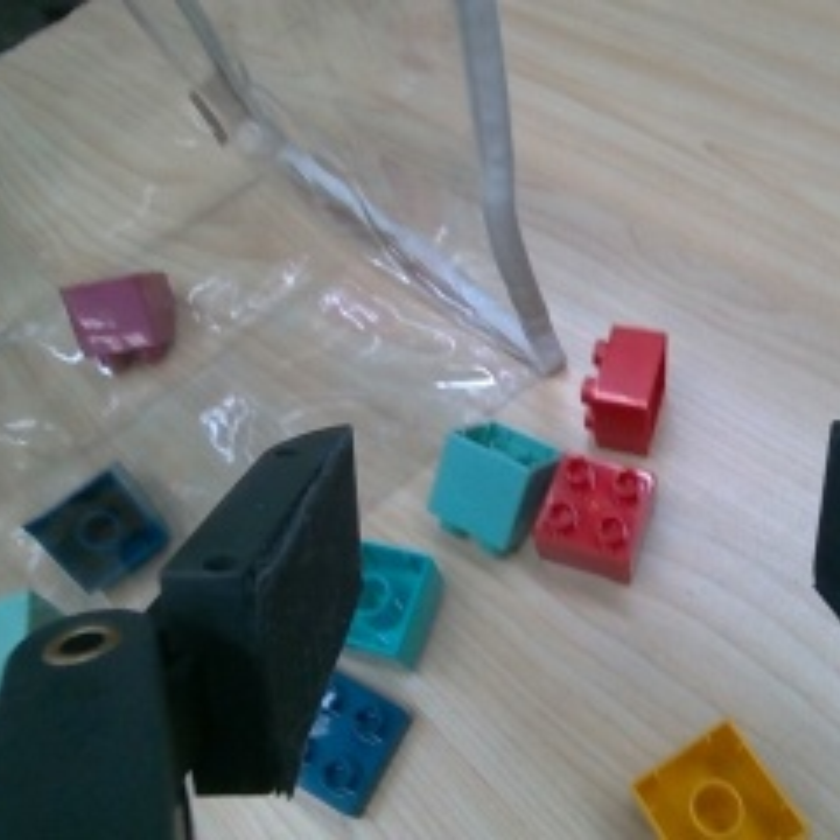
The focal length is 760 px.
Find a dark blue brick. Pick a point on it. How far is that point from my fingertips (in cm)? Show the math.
Where the fingertips would meet: at (584, 465), depth ≈ 11.2 cm
Dark blue brick: at (99, 526), depth ≈ 25.3 cm
Forward = object depth - fingertip depth = 25.3 - 11.2 = 14.1 cm
Right of the fingertips ≈ -15.0 cm
Down from the fingertips ≈ 2.9 cm
Total distance = √(forward² + right² + down²) = √(14.1² + (-15.0)² + 2.9²) = 20.8 cm
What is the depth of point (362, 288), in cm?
32.6
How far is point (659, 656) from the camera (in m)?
0.229
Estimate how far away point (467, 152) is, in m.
0.215
